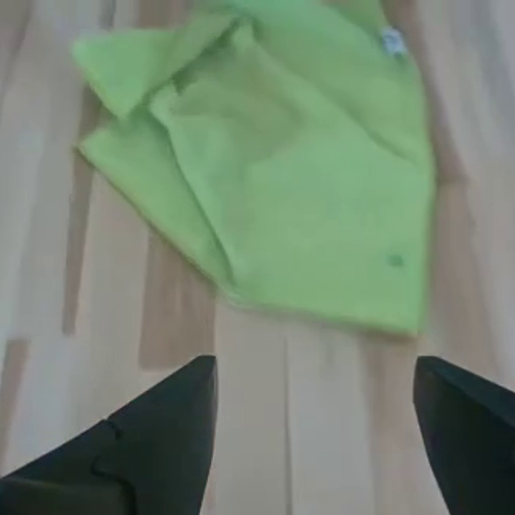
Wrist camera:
fingers to the small white tag how far
(A) 35.5 centimeters (B) 10.0 centimeters (C) 15.2 centimeters (D) 23.3 centimeters

(A)

Tool tip moves 50 centimeters along its heading. Still short of the lime green microfiber towel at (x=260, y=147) afterwards?
(A) No (B) Yes

(A)

To line the hand up with the lime green microfiber towel, how far left or right, and how far up or down?
(A) left by 1.7 centimeters and up by 2.0 centimeters (B) left by 1.7 centimeters and down by 2.0 centimeters

(A)

